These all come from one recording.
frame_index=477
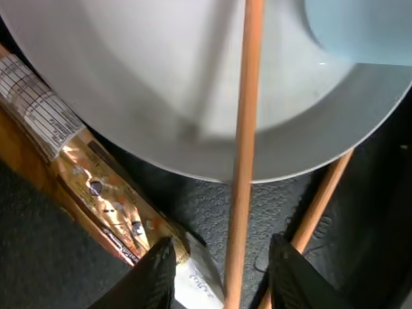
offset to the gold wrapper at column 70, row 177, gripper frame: Left: 51 mm; up: 19 mm; forward: 13 mm
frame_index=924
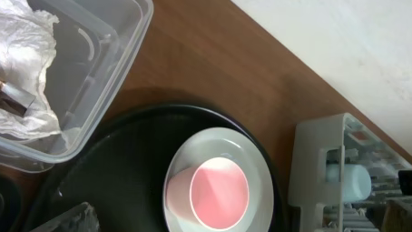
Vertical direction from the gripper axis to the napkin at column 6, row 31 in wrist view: Up
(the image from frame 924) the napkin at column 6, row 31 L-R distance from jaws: Left: 210 mm
